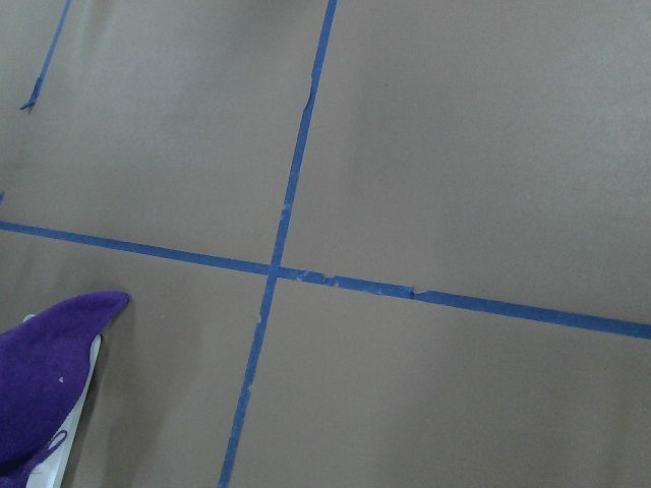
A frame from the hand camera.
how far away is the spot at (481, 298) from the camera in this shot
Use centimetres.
36.0
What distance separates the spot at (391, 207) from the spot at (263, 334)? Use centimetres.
15.8
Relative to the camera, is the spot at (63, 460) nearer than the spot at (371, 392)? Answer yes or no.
No
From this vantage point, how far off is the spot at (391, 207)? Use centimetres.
40.4
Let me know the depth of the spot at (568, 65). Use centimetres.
38.0
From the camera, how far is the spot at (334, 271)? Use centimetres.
40.8
